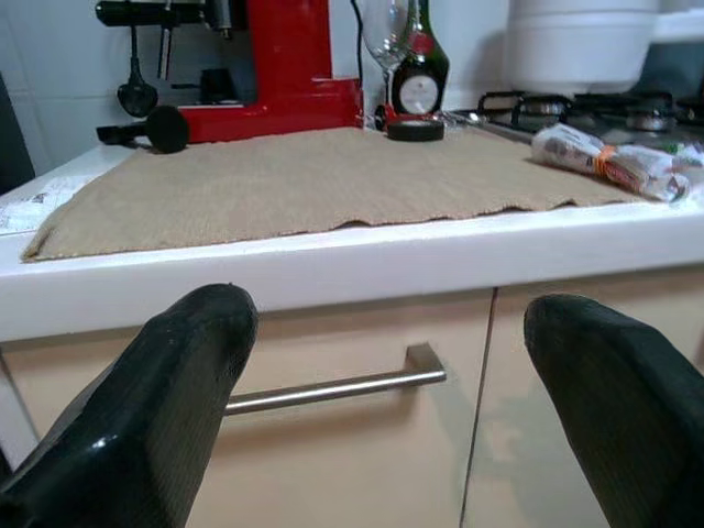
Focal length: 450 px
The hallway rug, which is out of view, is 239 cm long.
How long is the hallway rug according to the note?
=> The hallway rug is 239 cm long.
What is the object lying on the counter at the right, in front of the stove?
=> It is a crumpled wrapped packet with an orange band around it.
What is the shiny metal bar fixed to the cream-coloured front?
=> A drawer handle
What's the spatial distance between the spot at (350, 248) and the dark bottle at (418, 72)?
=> 19.4 inches
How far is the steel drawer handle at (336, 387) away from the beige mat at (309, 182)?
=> 6.4 inches
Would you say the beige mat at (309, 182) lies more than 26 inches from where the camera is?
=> No
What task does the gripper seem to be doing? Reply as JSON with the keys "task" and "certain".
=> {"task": "possibly reaching for the drawer handle to open the drawer", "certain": false}
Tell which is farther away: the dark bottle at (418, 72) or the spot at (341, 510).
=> The dark bottle at (418, 72)
